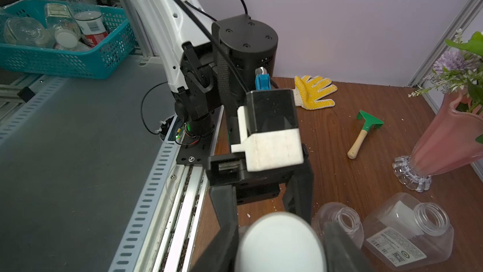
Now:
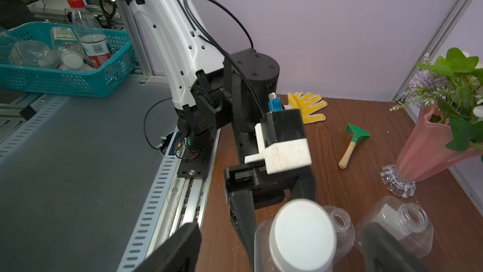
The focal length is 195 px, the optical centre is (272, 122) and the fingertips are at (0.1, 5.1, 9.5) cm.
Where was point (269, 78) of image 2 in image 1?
[263, 50]
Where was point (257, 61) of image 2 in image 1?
[251, 30]
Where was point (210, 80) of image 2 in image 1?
[200, 54]
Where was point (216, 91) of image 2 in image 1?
[205, 67]
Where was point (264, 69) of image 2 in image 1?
[258, 40]
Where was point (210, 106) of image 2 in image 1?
[200, 85]
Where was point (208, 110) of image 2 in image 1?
[198, 90]
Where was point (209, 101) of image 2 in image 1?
[199, 79]
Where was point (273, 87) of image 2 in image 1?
[269, 62]
